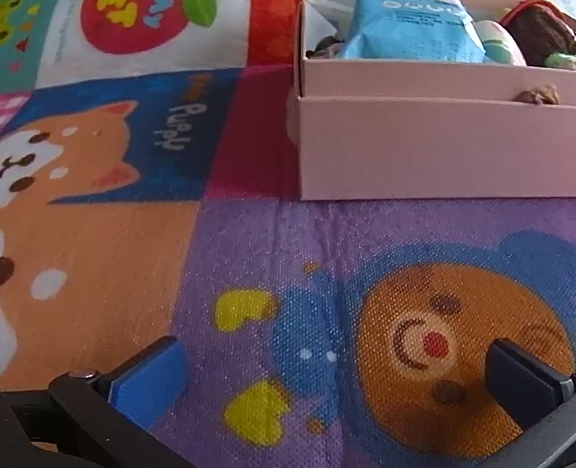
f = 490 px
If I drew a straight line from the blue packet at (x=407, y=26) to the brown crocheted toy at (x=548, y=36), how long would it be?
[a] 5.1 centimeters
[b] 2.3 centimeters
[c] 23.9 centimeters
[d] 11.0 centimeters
d
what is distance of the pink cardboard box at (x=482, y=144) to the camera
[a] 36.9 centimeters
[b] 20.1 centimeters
b
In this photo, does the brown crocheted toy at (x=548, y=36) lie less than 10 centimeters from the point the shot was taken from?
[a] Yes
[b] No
b
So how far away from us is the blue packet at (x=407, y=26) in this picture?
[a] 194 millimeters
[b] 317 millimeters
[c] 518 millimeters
a
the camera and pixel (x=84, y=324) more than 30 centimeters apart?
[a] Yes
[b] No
b
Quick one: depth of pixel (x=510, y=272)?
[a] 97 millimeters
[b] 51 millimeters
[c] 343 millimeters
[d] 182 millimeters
d
